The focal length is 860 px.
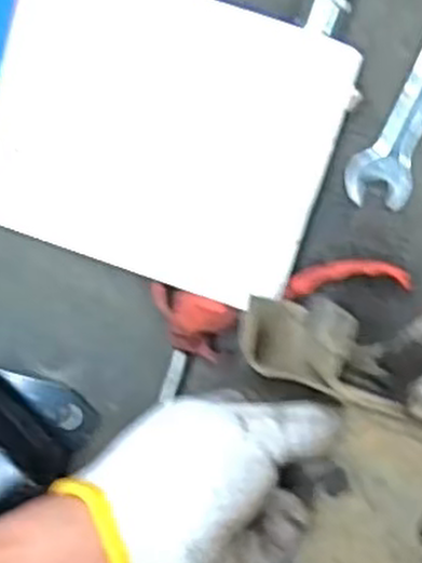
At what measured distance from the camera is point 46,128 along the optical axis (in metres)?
0.47

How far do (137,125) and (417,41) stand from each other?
151 mm

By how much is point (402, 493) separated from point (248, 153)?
0.19 meters

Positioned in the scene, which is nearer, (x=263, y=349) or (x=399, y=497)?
(x=399, y=497)

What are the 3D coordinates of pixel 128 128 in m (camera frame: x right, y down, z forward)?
(-0.041, -0.078, 0.464)

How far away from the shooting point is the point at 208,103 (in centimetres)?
45.7

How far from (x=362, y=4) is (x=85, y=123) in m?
0.15

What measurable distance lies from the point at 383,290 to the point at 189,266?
0.10 meters

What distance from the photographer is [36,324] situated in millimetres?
474

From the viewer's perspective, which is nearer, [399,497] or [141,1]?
[399,497]

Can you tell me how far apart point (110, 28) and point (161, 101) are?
1.70 inches

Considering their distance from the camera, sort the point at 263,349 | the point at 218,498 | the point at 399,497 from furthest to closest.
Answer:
the point at 263,349 > the point at 399,497 > the point at 218,498

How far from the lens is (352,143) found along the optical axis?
45.3 cm

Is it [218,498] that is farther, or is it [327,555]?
[327,555]

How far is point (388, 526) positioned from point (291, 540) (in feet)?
0.15

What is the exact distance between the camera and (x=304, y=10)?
44.4 cm

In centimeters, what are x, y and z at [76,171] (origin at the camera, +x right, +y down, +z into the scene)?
(-6.9, -5.6, 46.9)

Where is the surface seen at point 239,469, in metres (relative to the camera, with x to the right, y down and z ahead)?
(0.011, 0.076, 0.345)

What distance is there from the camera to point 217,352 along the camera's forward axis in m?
0.45

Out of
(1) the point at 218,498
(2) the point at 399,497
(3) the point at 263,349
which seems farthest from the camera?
(3) the point at 263,349

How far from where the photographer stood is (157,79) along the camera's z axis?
0.46m

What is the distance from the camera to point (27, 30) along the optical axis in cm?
47.1

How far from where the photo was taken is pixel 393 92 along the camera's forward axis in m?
0.45
